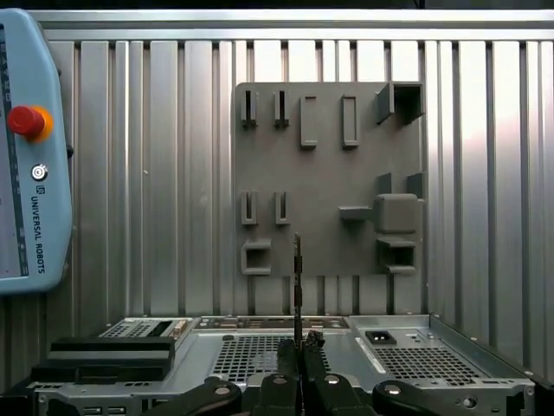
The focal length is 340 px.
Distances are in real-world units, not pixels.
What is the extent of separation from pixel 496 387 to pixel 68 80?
0.49 meters

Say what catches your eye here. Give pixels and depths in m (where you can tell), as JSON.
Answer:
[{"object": "teach pendant", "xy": [30, 146], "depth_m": 0.345}, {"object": "ram", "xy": [298, 278]}]

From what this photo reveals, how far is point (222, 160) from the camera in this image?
0.39 m

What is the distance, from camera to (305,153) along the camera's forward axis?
38.2cm

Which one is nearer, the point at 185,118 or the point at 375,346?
the point at 375,346

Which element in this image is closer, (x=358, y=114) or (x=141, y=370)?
(x=141, y=370)

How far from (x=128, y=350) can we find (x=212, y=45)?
0.33m

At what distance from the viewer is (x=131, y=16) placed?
1.273 feet

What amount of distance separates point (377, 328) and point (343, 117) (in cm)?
23.2

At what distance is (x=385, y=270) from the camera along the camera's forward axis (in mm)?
360

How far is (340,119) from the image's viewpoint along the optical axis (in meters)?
0.38

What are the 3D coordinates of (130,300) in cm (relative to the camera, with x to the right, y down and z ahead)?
(-16.5, 9.9, 38.7)

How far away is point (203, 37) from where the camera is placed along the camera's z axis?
0.39 metres

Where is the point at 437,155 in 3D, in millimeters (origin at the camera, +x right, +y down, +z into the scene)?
(184, -65, 389)

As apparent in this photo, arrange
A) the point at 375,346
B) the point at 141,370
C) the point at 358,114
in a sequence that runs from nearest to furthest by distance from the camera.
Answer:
1. the point at 141,370
2. the point at 375,346
3. the point at 358,114

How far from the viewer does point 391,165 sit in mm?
383

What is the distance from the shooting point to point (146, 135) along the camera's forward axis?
1.269ft

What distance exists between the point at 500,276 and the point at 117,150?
0.46m
